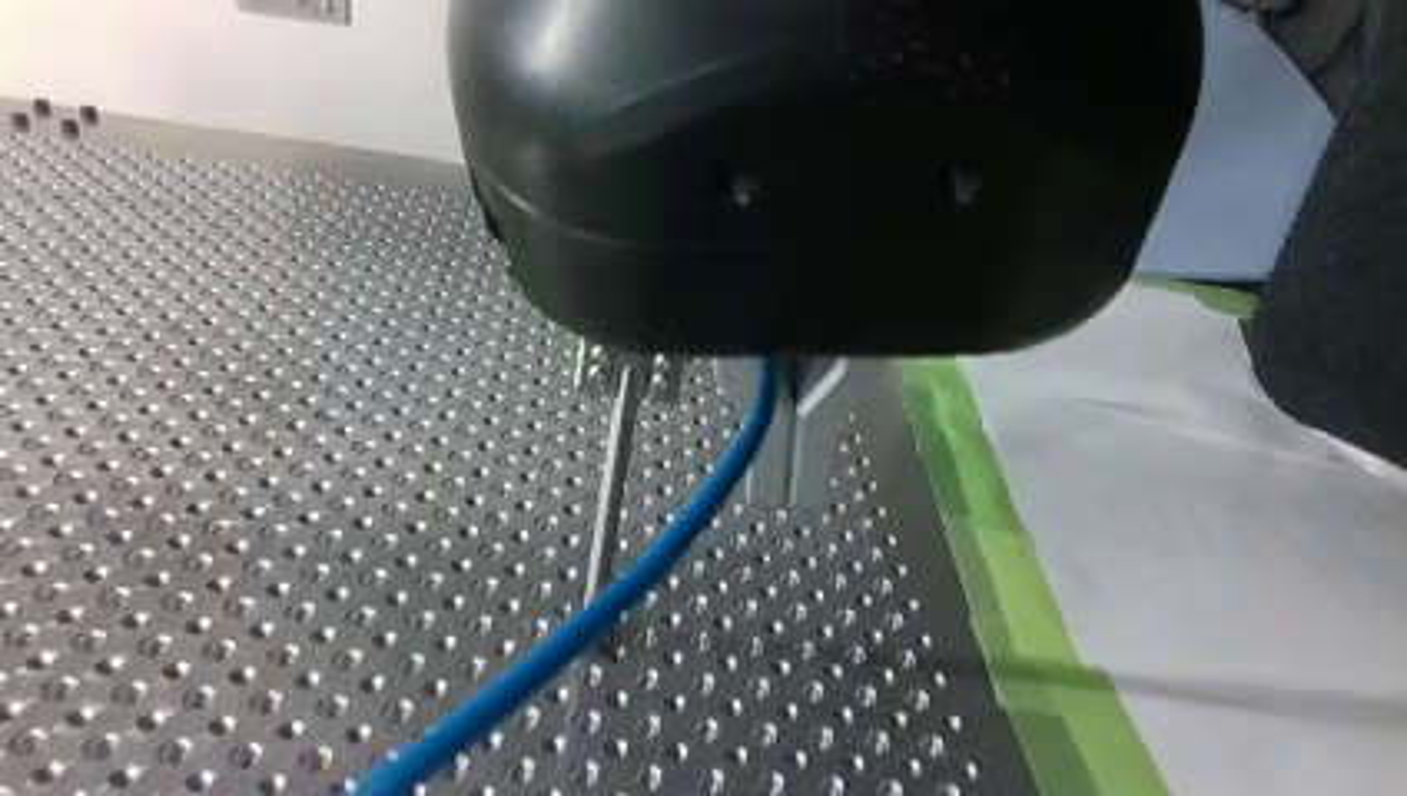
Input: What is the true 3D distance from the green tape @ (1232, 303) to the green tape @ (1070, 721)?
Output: 55.1 cm
